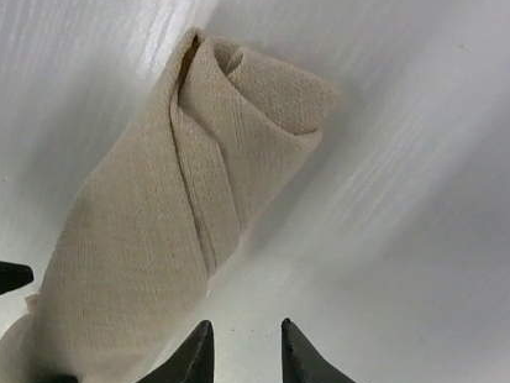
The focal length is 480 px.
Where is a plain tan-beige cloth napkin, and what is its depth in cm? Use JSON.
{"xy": [227, 124], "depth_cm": 15.0}
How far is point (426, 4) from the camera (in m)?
0.135
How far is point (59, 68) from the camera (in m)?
0.170
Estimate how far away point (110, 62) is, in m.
0.164
